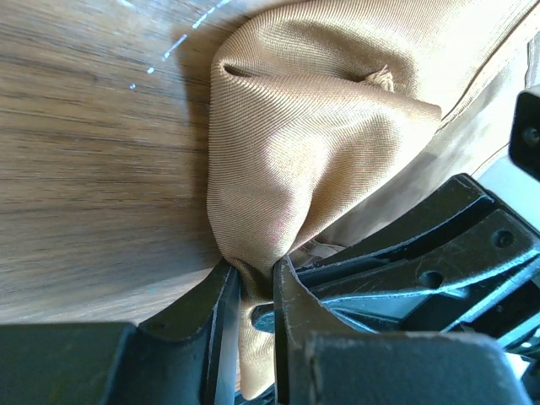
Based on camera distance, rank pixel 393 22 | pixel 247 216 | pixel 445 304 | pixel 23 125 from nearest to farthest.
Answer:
pixel 23 125, pixel 393 22, pixel 247 216, pixel 445 304

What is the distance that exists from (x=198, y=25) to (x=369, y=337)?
0.236ft

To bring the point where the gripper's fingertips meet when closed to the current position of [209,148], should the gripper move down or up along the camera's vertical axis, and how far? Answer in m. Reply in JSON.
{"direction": "up", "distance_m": 0.041}

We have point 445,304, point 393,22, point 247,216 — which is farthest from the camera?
point 445,304

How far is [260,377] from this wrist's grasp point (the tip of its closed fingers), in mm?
88

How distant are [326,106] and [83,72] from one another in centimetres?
5.7

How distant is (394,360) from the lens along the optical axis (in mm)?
31

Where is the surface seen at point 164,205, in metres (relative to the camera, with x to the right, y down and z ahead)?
(-0.035, 0.000, 0.105)

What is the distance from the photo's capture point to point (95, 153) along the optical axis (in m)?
0.08

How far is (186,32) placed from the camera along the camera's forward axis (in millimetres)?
72

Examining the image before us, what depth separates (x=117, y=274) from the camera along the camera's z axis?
0.12 m

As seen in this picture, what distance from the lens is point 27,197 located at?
7.7 cm

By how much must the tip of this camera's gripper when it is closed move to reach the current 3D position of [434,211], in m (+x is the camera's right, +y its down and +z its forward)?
(0.086, -0.021, 0.012)

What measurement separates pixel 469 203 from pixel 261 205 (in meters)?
0.10

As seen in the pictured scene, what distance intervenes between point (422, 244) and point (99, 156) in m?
0.14

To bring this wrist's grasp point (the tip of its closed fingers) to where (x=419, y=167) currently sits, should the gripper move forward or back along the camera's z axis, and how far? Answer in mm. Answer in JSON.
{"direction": "forward", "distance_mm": 58}

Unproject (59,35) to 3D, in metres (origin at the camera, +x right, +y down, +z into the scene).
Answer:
(-0.040, -0.031, 0.060)

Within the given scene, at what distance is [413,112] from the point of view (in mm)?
101

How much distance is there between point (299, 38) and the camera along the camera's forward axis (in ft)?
0.28

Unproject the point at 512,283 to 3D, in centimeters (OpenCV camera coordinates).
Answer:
(9.6, 3.2, 13.2)

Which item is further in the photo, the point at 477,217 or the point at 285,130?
the point at 477,217

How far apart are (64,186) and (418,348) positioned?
0.278 ft

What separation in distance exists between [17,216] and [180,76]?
0.172 feet

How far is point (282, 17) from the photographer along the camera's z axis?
0.261ft

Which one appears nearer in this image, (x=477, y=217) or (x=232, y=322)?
(x=232, y=322)

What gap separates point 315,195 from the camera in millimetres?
121

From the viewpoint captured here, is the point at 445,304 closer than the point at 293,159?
No
